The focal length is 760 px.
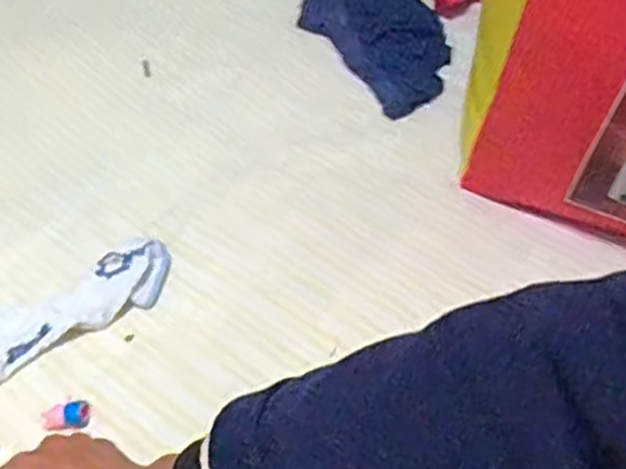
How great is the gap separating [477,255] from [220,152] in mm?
255

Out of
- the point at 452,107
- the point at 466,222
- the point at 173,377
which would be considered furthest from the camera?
the point at 452,107

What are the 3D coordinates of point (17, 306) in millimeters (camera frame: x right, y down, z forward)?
(-230, 56, 597)

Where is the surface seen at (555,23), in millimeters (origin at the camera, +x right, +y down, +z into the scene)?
(170, -148, 532)

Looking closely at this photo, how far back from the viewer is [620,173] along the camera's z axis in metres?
0.567

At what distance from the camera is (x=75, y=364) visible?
0.572m

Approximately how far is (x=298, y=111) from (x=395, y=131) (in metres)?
0.096

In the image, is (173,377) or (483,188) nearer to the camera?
(173,377)

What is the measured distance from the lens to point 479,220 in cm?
66.5

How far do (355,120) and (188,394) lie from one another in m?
0.314

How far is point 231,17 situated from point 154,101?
0.464 feet

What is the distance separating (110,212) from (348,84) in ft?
0.870

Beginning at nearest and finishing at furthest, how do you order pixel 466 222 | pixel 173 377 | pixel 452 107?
pixel 173 377 < pixel 466 222 < pixel 452 107

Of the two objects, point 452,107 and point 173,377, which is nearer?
point 173,377

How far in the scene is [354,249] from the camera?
643mm

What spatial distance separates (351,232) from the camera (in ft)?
2.140

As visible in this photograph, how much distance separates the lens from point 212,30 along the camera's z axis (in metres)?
0.806

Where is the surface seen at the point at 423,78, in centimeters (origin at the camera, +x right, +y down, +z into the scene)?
(10.9, -15.4, 74.9)

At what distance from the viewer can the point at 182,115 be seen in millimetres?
737

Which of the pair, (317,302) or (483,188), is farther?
(483,188)

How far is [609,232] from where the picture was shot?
2.134 ft

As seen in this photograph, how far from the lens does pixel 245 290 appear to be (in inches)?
24.20

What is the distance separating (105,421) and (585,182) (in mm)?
404
